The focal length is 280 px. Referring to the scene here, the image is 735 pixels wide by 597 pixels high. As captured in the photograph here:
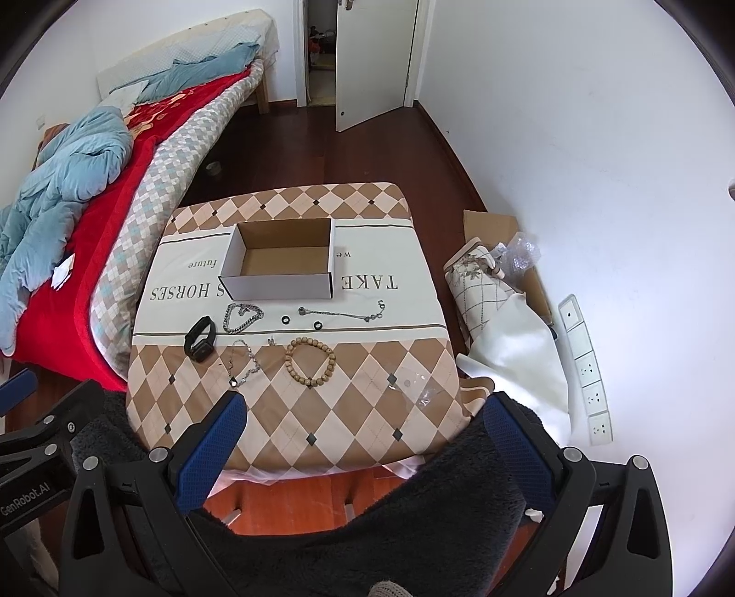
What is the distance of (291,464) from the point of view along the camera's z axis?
1.123ft

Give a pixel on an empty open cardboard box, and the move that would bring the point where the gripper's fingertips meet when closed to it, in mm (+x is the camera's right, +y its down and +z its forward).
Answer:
[280,261], offset (-157, -128, 367)

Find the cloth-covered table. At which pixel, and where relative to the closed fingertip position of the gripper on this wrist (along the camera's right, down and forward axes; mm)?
(349, 403), offset (-24, 94, 260)

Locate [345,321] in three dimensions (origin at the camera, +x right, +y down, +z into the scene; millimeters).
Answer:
(-33, 15, 449)

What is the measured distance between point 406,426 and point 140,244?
0.706 m

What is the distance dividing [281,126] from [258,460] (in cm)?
203.4

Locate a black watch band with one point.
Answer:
(200, 338)

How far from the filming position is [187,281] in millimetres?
468

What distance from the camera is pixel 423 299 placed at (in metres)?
0.480

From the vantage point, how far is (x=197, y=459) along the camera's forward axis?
66mm

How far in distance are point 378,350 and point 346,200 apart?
1.132ft

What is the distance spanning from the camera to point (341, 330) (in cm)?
44.2

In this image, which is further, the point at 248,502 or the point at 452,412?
the point at 248,502

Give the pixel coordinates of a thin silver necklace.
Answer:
[241,363]

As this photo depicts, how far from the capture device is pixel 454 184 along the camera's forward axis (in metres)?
1.365

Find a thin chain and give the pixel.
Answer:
(342, 313)

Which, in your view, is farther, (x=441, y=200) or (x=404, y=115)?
(x=404, y=115)

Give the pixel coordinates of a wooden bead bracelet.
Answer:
(310, 361)

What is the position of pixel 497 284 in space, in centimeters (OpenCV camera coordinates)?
(42.0, -8.9, 83.3)

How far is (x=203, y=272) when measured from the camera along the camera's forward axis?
0.479 metres

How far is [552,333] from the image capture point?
726mm

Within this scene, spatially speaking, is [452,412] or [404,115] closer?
[452,412]

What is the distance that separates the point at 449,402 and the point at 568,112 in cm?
89.8
